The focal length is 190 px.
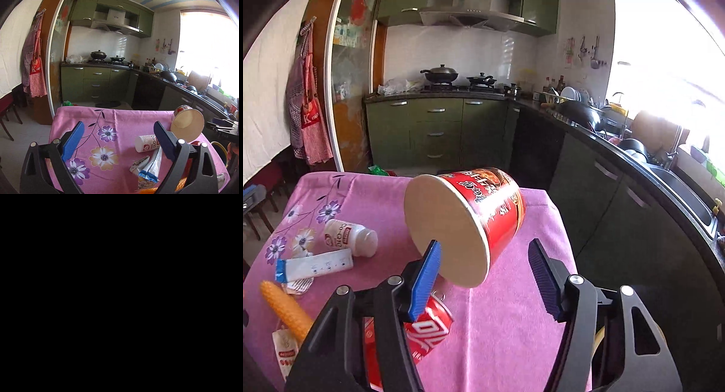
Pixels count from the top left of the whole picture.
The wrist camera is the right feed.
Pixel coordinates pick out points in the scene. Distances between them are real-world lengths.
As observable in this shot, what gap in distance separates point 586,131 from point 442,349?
0.909m

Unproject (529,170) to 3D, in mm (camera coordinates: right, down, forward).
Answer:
(322, -191, 1231)

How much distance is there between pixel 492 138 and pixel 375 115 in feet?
3.634

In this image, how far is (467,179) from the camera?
178 mm

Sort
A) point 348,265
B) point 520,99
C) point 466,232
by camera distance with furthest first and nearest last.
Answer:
point 520,99 → point 348,265 → point 466,232

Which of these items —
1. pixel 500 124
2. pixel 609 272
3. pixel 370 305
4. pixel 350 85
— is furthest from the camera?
pixel 500 124

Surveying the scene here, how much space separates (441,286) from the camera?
0.679ft

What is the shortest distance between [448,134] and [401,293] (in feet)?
5.444

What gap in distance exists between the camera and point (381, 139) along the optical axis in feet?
4.798

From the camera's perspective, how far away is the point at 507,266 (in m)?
0.241

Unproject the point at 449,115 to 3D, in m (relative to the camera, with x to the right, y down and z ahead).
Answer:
(-0.283, -0.720, 1.478)

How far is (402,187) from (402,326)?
31.0 centimetres

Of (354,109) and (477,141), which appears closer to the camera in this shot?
(354,109)

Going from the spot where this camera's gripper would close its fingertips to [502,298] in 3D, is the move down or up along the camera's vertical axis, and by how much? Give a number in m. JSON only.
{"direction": "down", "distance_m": 0.085}

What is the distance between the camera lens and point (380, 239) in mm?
249

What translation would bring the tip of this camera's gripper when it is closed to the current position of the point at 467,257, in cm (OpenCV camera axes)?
(-1.4, 1.7, 3.6)

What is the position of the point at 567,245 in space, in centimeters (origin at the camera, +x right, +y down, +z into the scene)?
(14.0, 7.7, 27.6)

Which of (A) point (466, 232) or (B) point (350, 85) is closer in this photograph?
(A) point (466, 232)

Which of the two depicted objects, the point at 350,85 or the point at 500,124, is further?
the point at 500,124

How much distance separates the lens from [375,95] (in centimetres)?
130.8

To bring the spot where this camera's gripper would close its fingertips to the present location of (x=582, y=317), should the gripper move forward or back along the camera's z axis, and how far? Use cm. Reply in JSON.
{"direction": "back", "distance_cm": 7.9}

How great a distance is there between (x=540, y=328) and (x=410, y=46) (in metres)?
2.273

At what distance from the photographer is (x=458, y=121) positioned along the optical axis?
5.023 ft

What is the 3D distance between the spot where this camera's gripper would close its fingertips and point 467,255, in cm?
4.2

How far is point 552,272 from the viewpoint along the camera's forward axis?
8.1 centimetres

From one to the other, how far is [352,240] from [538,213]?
29.5cm

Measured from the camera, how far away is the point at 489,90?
5.111ft
